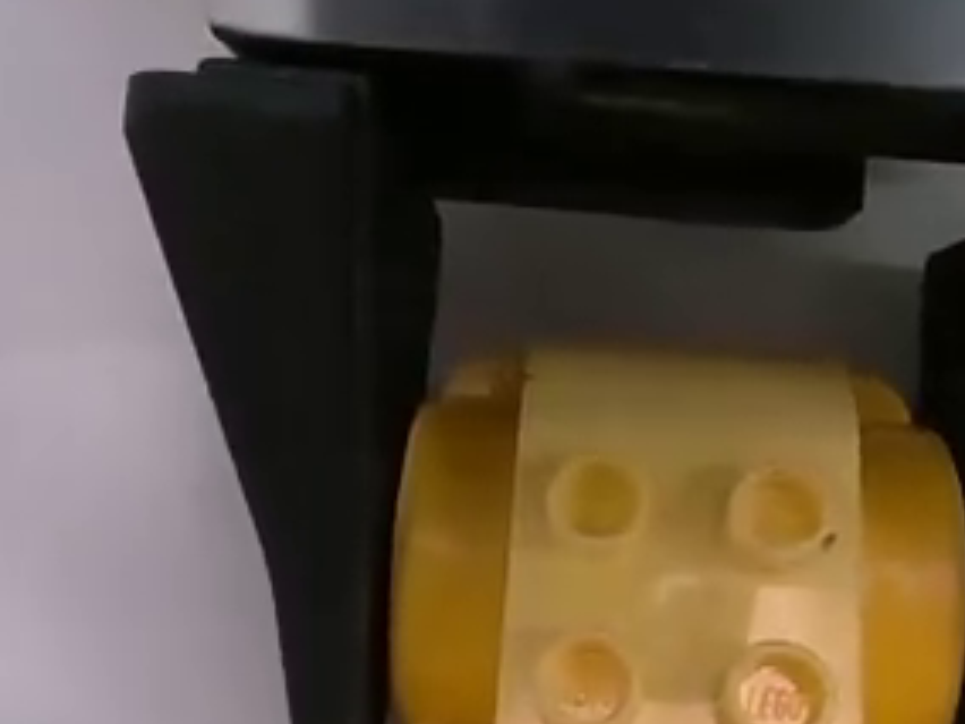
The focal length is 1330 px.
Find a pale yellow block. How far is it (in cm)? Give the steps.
Location: (684, 528)
Edge pixels: (509, 561), (862, 585)
Span in pixels = √((862 - 509)² + (585 - 561)²) = 354 px
True span ≈ 3.1 cm
Distance = focal length × true span / span in pixels = 1330 × 3.1 / 354 = 11.6 cm
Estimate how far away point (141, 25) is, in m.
0.20
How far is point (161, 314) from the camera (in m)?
0.18
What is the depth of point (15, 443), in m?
0.17
